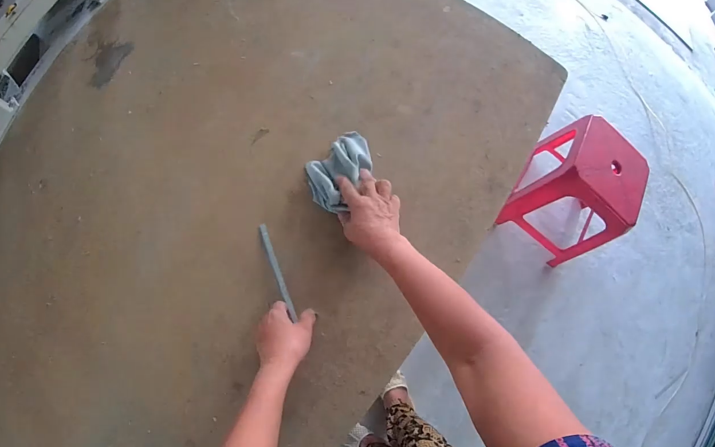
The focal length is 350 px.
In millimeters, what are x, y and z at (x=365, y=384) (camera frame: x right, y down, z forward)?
(14, 257, 522)

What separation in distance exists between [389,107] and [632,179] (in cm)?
74.0

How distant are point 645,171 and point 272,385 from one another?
1.105 metres

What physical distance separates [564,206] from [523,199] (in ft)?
1.278

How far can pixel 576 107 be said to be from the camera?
135.8 centimetres

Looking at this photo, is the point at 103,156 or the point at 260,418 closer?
the point at 260,418

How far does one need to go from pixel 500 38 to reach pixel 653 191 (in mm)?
1392

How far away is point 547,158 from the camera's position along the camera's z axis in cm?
124.8

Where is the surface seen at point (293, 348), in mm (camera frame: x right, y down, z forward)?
(-80, 156, 419)

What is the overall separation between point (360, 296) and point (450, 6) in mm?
692

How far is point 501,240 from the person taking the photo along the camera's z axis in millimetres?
1189

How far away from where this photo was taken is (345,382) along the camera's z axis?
0.524 metres

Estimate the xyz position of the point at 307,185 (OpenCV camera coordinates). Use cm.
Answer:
(-8.5, -6.5, 59.1)

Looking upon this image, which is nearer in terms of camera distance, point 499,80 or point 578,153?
point 499,80

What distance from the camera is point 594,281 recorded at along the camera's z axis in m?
1.196

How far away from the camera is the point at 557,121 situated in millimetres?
1349

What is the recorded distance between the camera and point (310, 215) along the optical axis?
0.584m

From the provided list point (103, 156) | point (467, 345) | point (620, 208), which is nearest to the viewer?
point (467, 345)

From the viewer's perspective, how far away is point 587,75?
1.423 meters

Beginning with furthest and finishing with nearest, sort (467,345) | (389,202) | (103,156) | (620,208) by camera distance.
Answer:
1. (620,208)
2. (103,156)
3. (389,202)
4. (467,345)

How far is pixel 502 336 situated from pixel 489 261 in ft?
3.082

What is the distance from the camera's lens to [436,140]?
61.5 cm
